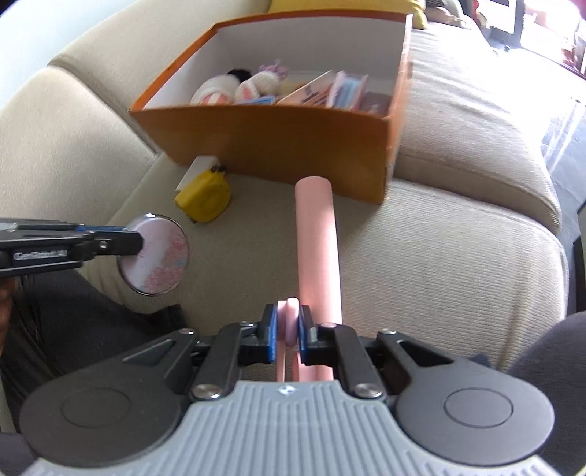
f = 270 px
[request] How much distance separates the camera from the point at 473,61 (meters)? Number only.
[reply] 0.356
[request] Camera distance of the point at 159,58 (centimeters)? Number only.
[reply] 40.6
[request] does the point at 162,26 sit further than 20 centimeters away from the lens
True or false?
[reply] True.
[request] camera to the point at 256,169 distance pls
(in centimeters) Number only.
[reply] 28.3
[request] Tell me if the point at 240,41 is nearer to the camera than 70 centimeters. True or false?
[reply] True.
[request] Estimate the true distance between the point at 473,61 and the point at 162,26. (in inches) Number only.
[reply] 25.2
